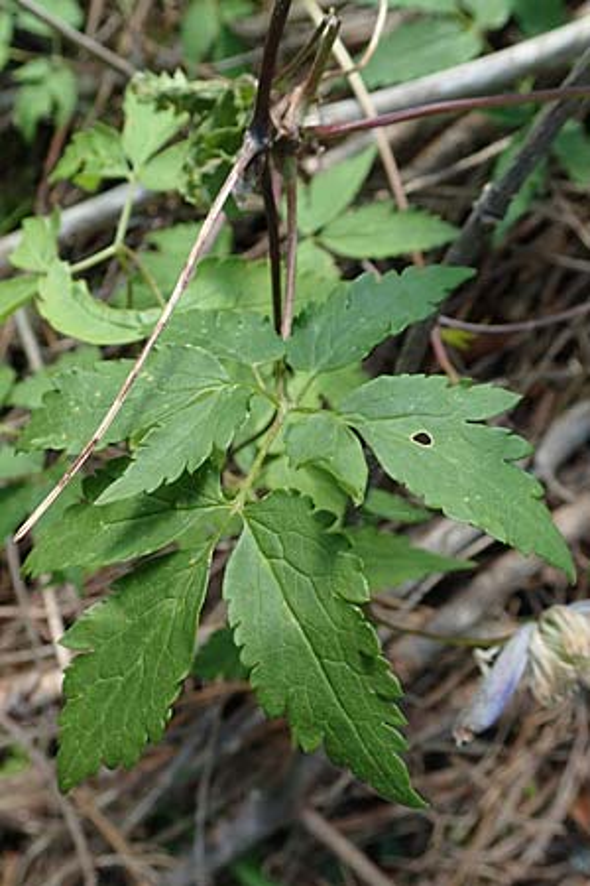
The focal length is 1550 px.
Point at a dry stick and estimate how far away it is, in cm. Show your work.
Pixel: (160, 323)
Edges: (18, 540), (258, 142)
Size in the image = √((258 − 18)² + (540 − 142)²) = 465 px
True size ≈ 7.5 cm
Distance = focal length × true size ÷ size in the image = 1550 × 7.5 ÷ 465 = 25.0 cm
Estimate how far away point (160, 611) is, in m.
0.224
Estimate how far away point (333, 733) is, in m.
0.215
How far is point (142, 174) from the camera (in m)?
0.310
